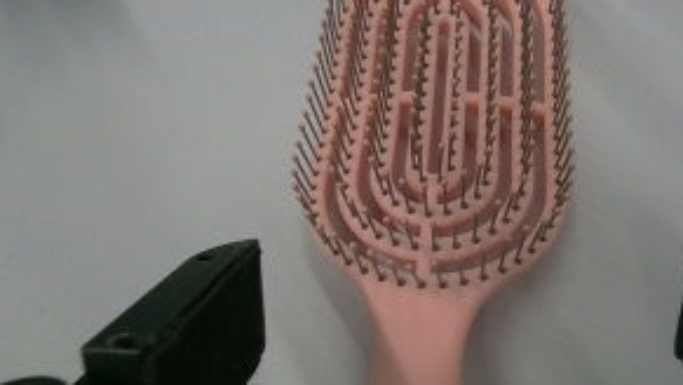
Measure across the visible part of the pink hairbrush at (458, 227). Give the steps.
Actual size ≈ 6.1 cm
Edges: (315, 227), (557, 227)
Size in pixels = 557 − 315 = 242 px
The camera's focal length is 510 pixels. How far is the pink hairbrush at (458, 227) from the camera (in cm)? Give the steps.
Distance = focal length × actual size / size in pixels = 510 × 6.1 / 242 = 12.9 cm
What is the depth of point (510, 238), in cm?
12.5
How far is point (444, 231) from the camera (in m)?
0.13
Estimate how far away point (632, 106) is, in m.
0.15
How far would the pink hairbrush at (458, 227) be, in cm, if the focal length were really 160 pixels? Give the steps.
Distance = focal length × actual size / size in pixels = 160 × 6.1 / 242 = 4.0 cm
